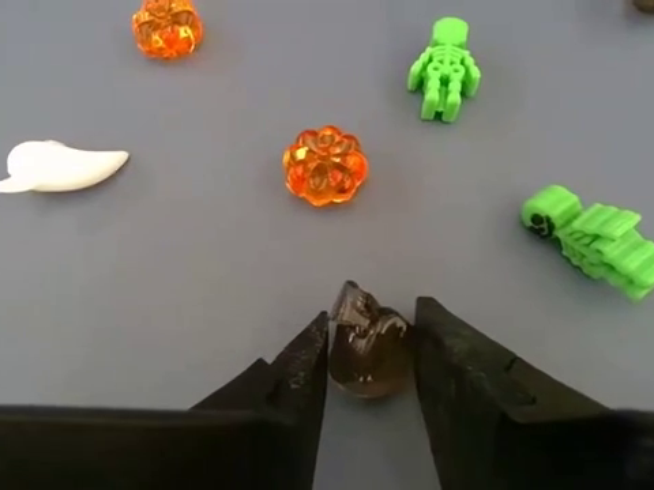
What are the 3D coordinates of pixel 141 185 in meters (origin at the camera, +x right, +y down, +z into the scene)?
(-0.057, -0.018, 0.133)

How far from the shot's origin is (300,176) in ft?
0.400

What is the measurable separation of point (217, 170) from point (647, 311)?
0.400 ft

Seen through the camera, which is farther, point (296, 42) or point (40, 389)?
point (296, 42)

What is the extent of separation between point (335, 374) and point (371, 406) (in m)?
0.012

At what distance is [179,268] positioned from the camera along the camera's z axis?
12.1 centimetres

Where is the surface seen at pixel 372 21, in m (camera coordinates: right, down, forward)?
(0.016, -0.079, 0.157)

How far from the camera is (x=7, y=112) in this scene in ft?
0.485

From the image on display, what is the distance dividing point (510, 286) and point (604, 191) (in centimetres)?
4.1

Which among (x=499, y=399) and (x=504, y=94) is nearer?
(x=499, y=399)

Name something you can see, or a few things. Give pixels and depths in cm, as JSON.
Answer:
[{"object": "white ghost", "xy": [59, 166], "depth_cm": 12.6}, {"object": "orange pumpkin", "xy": [323, 165], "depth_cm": 12.2}]

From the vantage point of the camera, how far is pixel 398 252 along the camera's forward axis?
0.394ft

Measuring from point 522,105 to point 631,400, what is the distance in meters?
0.088

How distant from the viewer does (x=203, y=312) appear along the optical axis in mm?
116

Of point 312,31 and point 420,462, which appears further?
point 312,31

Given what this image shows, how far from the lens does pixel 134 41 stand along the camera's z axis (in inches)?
6.26

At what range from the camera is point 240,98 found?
14.5 cm

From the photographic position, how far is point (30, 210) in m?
0.131
